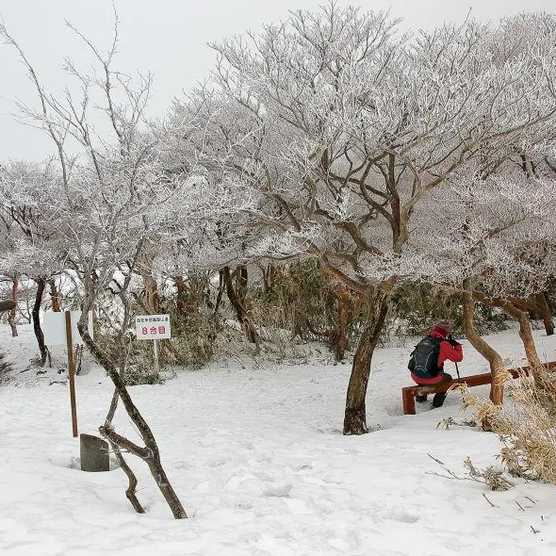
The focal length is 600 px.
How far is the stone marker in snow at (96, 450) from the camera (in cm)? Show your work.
Endpoints: (94, 435), (94, 472)
Real span ≈ 31.0 cm
Apparent span = 472 - 435 = 37 px
Distance from the camera = focal length · real span / apparent span = 600 · 31.0 / 37 = 502.7 cm
